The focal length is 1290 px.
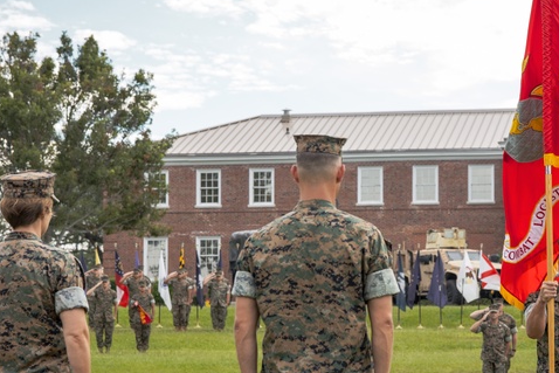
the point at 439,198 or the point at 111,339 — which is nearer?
the point at 111,339

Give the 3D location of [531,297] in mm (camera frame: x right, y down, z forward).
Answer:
(1929, 848, 9765)

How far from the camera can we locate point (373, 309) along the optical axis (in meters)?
6.33

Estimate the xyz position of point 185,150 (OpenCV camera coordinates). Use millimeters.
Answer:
(-4680, -1792, 65388)

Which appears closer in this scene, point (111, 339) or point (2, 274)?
point (2, 274)

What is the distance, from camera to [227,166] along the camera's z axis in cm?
6416

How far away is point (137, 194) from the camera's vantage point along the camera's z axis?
52.9 metres

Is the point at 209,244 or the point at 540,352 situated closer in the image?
the point at 540,352

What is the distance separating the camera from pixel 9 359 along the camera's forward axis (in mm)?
6660

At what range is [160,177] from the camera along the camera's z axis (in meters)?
53.8

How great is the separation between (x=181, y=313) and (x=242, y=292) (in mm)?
34320

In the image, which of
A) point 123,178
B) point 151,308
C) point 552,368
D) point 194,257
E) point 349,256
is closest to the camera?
point 349,256

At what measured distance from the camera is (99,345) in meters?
34.1

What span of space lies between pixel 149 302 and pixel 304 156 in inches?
1095

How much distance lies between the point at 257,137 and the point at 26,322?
60.0m

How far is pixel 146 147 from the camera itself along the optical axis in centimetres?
5264

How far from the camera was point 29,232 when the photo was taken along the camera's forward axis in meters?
6.97

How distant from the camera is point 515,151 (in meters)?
10.3

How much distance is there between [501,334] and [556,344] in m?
14.1

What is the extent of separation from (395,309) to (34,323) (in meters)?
40.1

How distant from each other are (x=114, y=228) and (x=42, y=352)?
4663 centimetres

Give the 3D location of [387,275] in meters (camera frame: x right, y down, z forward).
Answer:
(0.54, 0.44, 6.41)

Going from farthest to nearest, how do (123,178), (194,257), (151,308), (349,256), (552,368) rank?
(194,257) > (123,178) > (151,308) > (552,368) > (349,256)
